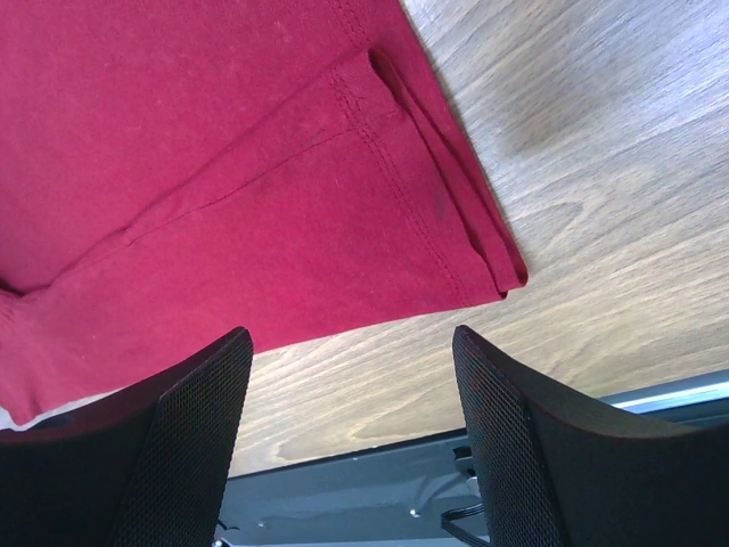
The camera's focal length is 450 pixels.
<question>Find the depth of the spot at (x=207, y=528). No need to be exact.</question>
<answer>roughly 11 cm</answer>
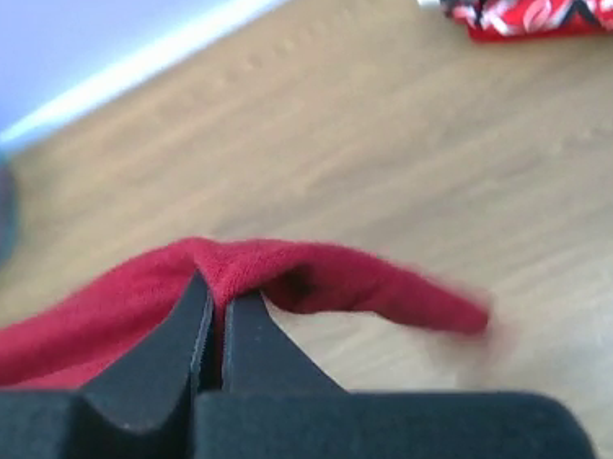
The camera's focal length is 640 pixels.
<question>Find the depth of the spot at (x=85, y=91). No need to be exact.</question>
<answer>roughly 78 cm</answer>
